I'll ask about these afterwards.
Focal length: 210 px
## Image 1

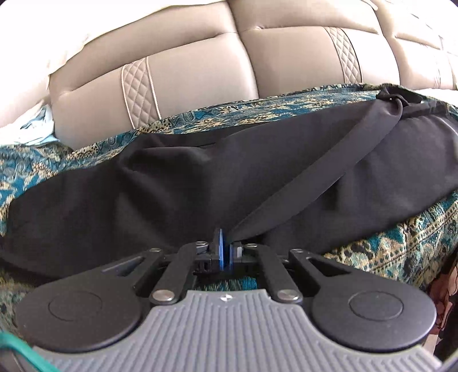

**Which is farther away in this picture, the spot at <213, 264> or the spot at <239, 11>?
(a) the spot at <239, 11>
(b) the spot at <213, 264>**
a

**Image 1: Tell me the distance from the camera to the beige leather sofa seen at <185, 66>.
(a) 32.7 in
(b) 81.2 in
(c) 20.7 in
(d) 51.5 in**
c

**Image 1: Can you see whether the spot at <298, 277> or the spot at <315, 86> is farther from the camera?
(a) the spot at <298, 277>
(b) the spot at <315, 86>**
b

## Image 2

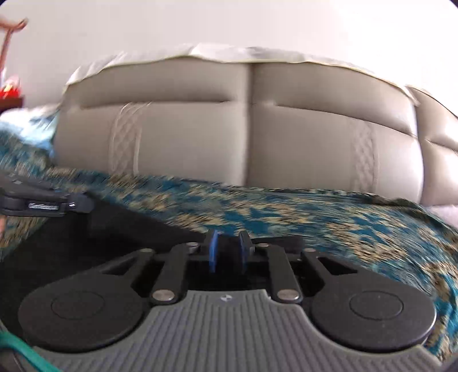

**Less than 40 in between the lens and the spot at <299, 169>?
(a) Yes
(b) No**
a

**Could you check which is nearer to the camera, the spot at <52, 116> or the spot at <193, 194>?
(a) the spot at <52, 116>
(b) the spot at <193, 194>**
b

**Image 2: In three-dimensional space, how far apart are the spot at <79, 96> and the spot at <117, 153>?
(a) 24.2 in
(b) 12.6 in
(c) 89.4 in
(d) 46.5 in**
b

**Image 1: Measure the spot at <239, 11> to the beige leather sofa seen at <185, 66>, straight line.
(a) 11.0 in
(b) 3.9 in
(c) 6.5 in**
a

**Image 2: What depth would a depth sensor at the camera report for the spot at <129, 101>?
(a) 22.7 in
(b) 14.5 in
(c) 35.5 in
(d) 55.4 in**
a

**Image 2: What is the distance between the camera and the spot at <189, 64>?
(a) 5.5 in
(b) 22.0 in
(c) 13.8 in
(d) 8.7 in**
b

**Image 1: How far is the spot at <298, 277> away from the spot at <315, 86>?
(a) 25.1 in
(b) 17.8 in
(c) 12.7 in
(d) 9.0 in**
a

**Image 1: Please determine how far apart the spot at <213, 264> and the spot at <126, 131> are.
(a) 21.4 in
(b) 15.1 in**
a

